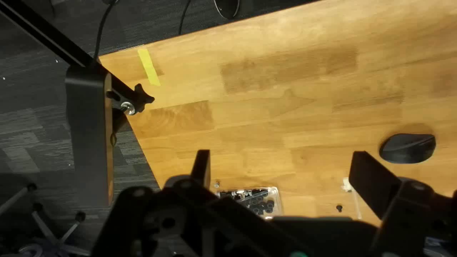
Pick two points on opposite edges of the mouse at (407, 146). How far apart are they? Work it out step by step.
Real size: about 6.2 cm
Edges: (407, 134), (407, 163)
Size in pixels = 163 - 134 = 29 px
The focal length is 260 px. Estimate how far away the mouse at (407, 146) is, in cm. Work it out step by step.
Depth = focal length * real size / size in pixels = 260 * 6.2 / 29 = 55.6 cm
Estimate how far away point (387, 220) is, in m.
0.087
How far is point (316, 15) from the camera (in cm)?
48.7
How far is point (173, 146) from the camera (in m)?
0.710
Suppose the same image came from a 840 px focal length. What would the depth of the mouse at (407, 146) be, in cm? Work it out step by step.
Depth = focal length * real size / size in pixels = 840 * 6.2 / 29 = 179.6 cm
